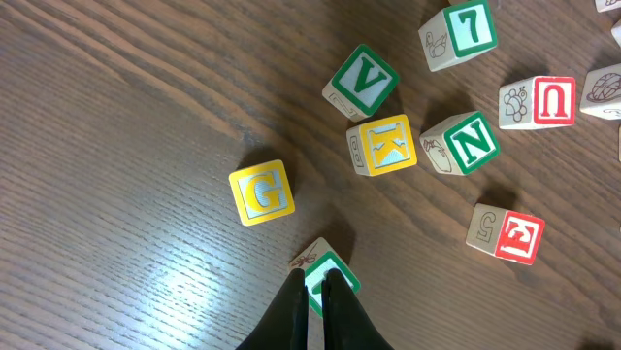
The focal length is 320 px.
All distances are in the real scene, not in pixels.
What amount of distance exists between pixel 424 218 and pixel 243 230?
0.12m

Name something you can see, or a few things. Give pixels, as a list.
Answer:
- green block [318, 275]

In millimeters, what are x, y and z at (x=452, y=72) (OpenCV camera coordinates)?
(96, -71, 215)

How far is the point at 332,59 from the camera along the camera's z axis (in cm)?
20.3

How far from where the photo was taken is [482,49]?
0.18 metres

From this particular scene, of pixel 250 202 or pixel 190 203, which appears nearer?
pixel 250 202

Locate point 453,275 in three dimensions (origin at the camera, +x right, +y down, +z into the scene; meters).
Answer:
(0.100, 0.071, 0.223)

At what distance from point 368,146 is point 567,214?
17.5cm

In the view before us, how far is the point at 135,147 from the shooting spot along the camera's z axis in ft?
0.62

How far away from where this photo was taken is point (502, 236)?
19.4 cm

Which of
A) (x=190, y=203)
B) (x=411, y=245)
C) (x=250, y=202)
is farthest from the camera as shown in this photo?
(x=411, y=245)

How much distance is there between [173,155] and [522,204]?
0.799 ft

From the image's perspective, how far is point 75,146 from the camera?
0.18 m

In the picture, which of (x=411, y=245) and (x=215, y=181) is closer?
(x=215, y=181)

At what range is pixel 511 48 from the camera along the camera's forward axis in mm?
221

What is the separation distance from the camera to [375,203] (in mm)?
212

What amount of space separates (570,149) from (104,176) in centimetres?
32.0

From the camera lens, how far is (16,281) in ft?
0.60
